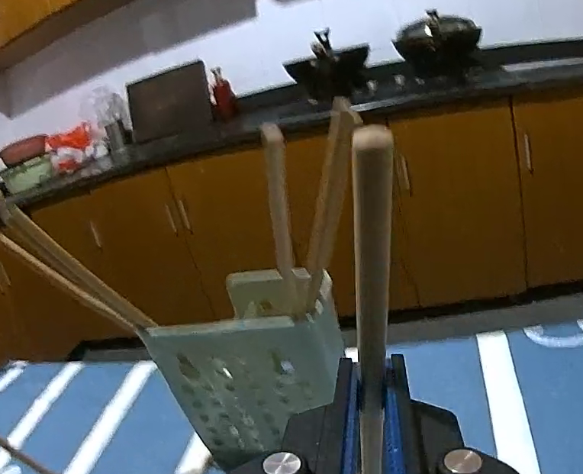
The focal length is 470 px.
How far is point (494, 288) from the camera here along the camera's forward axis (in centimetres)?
150.5

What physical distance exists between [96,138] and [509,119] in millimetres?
1881

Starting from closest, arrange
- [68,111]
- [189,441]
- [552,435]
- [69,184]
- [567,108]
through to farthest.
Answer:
[552,435], [189,441], [567,108], [69,184], [68,111]

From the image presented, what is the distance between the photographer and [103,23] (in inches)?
81.00

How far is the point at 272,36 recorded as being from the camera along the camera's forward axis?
1.897 meters

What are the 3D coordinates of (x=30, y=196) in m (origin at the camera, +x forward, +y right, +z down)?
(1.825, -1.145, -0.180)

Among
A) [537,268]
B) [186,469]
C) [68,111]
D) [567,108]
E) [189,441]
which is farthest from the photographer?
[68,111]

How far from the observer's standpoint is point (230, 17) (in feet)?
6.269

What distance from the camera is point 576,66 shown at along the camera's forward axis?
1.341 m

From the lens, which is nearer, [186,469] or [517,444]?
[517,444]

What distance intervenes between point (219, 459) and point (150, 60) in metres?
2.078

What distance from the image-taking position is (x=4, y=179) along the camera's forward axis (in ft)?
7.065

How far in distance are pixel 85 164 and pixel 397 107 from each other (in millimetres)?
1491

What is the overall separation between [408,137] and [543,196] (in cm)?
47.4

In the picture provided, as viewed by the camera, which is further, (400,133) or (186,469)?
(400,133)

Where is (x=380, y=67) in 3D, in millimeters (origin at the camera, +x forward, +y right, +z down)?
(1823, 346, -698)

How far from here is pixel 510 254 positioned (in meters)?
1.440

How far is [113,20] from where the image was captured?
6.698 ft

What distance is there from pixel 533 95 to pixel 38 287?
79.79 inches

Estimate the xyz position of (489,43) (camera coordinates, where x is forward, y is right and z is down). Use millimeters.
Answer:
(1683, 777, -804)

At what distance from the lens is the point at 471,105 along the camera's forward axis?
4.240ft

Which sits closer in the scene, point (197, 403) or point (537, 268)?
point (197, 403)

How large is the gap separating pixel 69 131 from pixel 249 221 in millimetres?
1375
